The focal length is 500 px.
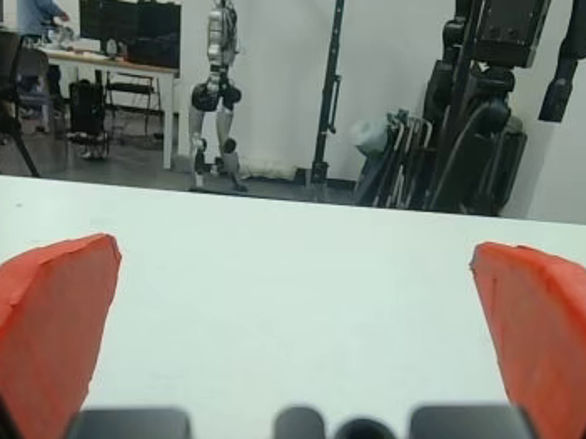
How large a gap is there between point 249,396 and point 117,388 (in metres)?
0.070

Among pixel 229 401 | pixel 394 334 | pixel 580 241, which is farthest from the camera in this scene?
pixel 580 241

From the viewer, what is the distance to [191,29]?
381.4cm

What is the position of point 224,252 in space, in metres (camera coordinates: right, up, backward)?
(-0.062, -0.030, -0.456)

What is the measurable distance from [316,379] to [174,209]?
32.1cm

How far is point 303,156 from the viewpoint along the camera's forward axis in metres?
4.128

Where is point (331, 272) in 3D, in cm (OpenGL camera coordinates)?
(3.4, -4.7, -44.2)

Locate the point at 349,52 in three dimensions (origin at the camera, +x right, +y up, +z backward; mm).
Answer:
(427, 1233, -4002)

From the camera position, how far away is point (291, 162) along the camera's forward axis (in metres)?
4.155

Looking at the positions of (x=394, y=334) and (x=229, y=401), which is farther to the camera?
(x=394, y=334)

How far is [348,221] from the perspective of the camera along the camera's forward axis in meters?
0.601

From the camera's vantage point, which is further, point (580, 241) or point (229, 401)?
point (580, 241)

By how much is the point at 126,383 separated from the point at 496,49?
7.958ft

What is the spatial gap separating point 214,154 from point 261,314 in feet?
11.370

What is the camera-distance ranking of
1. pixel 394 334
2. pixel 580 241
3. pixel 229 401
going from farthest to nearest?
pixel 580 241 > pixel 394 334 > pixel 229 401

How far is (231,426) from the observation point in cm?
23.6

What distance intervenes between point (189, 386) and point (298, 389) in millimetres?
61

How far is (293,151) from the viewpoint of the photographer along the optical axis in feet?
13.515

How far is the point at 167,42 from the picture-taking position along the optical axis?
13.149 ft

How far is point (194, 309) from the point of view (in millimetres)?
349

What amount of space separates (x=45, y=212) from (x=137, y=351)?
10.42 inches

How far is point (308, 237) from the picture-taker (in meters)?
0.525
